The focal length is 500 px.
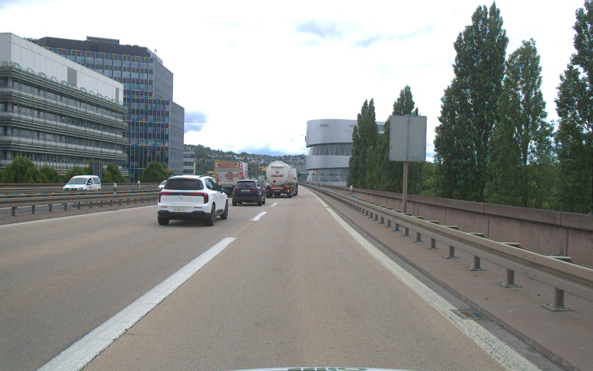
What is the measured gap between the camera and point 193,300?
6.39 m

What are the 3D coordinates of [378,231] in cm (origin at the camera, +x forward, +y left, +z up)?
(1512, -233, -140)

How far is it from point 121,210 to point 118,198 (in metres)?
3.03

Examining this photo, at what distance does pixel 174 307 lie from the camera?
5.98m

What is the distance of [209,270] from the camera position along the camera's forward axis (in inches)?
335

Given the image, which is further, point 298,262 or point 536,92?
point 536,92

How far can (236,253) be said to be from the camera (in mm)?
10636

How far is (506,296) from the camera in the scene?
658cm

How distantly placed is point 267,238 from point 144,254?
405 centimetres

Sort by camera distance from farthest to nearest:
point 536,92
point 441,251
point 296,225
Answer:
point 536,92 → point 296,225 → point 441,251

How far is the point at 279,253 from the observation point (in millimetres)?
10801

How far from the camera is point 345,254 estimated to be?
10842 millimetres

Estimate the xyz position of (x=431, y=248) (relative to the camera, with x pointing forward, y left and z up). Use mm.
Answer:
(11196, -2922, -1404)

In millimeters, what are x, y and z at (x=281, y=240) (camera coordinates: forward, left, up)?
(13170, 516, -1461)

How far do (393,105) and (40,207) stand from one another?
59722 mm

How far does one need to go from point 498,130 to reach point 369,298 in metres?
32.8

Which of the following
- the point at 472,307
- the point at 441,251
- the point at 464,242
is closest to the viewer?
the point at 472,307

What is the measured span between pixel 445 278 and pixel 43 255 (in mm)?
7557

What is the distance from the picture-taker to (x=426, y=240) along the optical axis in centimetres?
1254

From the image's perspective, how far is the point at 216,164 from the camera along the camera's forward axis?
49.0 m

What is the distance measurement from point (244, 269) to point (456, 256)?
4.25 m

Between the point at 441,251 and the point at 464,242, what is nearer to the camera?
the point at 464,242

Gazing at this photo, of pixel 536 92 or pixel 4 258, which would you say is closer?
pixel 4 258
